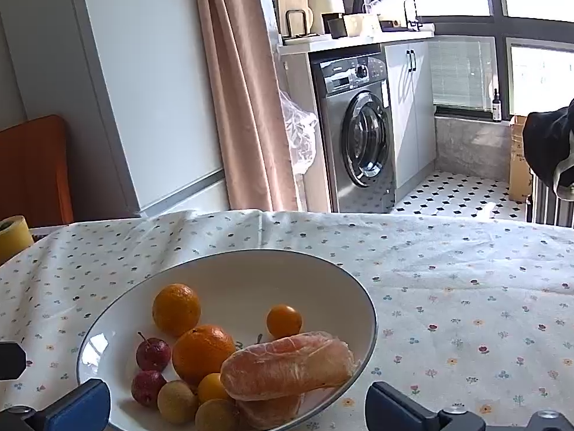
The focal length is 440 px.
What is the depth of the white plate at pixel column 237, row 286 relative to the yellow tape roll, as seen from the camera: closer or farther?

Closer

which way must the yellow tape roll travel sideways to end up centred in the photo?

Right

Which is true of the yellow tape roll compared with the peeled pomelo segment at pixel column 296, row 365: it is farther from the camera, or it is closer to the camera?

Farther

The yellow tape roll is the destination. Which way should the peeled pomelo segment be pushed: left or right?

Left

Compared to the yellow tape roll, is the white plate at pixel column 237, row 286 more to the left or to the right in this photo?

Right

